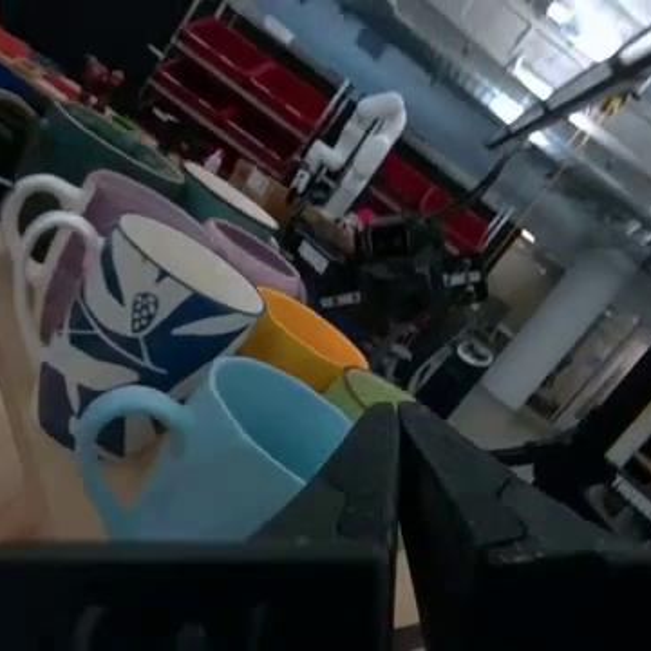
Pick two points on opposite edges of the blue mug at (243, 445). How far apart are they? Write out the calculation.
True size ≈ 11.3 cm
Edges: (88, 491), (347, 416)
Size in pixels = √((347 - 88)² + (491 - 416)²) = 270 px
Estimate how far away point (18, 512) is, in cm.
42.4
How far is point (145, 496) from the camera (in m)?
0.219
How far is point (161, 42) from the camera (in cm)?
350.1
